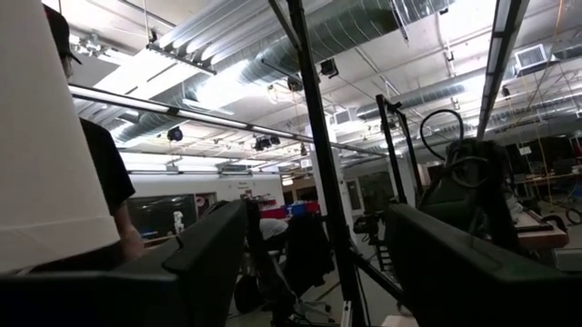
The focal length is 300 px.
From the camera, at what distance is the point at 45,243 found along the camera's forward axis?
0.118 metres

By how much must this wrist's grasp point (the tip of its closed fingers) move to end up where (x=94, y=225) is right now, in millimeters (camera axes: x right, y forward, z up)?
(-107, 37, -14)

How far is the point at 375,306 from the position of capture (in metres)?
0.791

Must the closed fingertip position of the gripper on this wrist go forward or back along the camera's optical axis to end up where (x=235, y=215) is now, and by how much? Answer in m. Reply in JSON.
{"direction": "back", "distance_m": 0.019}

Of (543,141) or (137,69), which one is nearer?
(137,69)

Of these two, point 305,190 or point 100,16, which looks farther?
point 305,190

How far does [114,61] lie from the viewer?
2.972 meters

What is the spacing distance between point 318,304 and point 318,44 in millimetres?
2654

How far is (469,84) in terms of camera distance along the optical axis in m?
4.436

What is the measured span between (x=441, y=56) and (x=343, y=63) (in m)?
1.438

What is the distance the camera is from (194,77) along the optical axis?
3209 millimetres

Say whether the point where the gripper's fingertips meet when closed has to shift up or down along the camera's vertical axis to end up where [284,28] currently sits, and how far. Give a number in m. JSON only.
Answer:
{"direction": "up", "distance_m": 0.389}

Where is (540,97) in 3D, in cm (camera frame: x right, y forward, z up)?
(420.7, 491.7, 106.2)

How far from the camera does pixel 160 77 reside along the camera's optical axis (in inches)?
116.37

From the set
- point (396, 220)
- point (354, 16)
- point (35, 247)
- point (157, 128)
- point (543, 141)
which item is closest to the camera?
point (396, 220)

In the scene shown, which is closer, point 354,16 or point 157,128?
point 354,16

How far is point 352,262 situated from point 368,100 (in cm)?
480.5

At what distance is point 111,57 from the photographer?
2.939 meters

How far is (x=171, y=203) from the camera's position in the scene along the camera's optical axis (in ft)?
17.690

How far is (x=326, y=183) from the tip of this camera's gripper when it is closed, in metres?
0.687

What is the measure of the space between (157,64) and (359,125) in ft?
12.179

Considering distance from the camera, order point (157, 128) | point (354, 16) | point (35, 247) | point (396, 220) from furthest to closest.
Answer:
1. point (157, 128)
2. point (354, 16)
3. point (35, 247)
4. point (396, 220)

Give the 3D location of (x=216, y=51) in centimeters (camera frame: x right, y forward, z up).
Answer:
(-67.2, 273.9, 101.9)

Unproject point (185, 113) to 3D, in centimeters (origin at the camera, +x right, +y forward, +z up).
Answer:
(-109.9, 311.6, 50.6)

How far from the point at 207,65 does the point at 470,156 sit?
9.231ft

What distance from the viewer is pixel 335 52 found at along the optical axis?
296.3cm

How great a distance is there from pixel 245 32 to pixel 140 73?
1.094m
